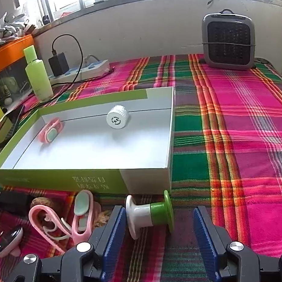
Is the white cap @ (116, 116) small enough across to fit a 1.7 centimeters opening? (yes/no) no
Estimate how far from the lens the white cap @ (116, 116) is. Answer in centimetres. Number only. 23.1
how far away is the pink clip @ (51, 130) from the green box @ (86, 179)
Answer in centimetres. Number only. 14.9
